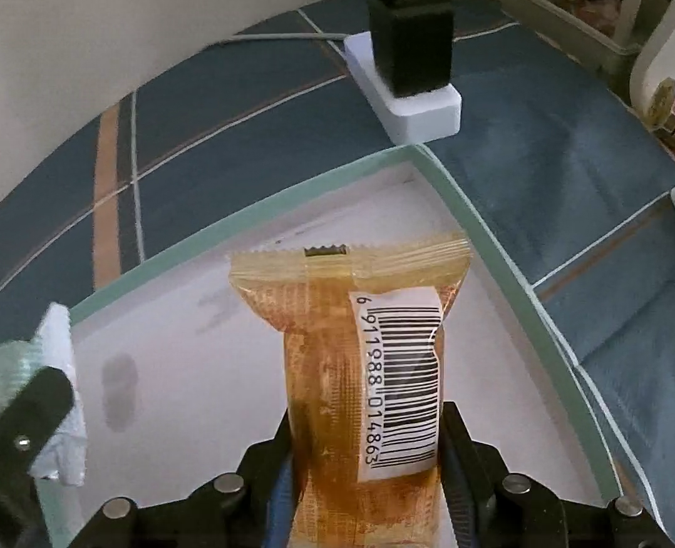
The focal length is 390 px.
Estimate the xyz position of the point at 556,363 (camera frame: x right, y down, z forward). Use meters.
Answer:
(0.097, 0.038, 0.148)

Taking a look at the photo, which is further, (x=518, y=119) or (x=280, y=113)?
(x=280, y=113)

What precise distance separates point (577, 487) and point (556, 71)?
0.32 meters

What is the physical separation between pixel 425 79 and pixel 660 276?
19.2 cm

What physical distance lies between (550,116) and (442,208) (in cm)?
13.5

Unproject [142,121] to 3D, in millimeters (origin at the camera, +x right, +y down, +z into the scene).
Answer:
(-194, -155, 327)

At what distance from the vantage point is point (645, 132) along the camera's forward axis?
22.4 centimetres

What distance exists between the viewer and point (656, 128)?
0.709 feet

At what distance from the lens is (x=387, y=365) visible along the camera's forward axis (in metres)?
0.09

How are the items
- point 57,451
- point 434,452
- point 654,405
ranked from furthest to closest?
point 654,405
point 57,451
point 434,452

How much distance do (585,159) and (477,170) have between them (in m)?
0.08

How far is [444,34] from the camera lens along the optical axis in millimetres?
185

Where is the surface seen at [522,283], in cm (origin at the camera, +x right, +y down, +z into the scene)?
(8.4, 0.3, 16.1)

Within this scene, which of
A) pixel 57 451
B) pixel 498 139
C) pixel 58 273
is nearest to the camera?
pixel 57 451

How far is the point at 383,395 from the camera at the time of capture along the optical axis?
8.3 cm

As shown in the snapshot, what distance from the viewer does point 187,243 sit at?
20.8cm

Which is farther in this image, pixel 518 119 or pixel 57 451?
pixel 518 119

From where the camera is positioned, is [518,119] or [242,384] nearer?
[242,384]

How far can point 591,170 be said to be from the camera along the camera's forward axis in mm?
214

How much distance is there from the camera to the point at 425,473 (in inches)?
3.38

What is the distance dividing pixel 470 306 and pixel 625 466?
122 mm

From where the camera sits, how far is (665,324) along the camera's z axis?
0.16 metres

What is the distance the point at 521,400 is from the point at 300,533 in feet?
0.41
